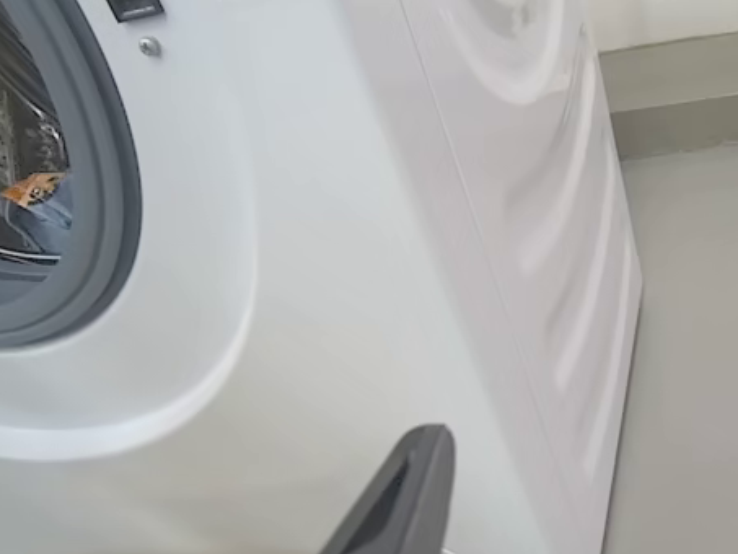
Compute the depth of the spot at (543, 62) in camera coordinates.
Estimated at 520 mm.
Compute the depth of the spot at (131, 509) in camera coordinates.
Estimated at 562 mm.
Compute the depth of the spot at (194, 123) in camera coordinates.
Estimated at 379 mm.
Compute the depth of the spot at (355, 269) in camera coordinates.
Estimated at 374 mm.
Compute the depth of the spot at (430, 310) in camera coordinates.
Estimated at 373 mm.
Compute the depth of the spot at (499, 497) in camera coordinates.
Estimated at 436 mm.
